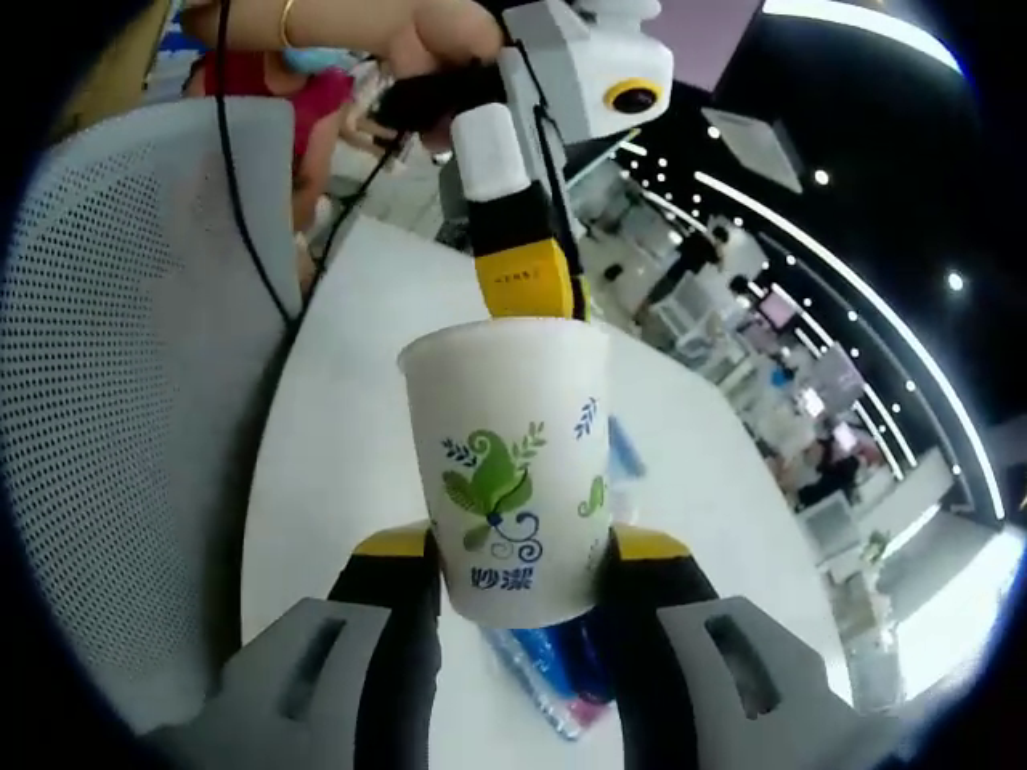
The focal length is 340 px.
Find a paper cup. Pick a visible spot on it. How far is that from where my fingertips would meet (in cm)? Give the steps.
Where the fingertips would meet: at (549, 517), depth ≈ 12.8 cm
Paper cup: at (507, 392), depth ≈ 7.8 cm
Ahead = object depth − fingertip depth = 7.8 − 12.8 = -5.0 cm
Right of the fingertips ≈ -1.4 cm
Down from the fingertips ≈ -5.2 cm
Straight-line distance = √(ahead² + right² + down²) = √((-5.0)² + (-1.4)² + (-5.2)²) = 7.3 cm
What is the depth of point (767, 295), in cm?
272.7
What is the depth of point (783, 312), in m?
2.574
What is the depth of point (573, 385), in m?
0.083
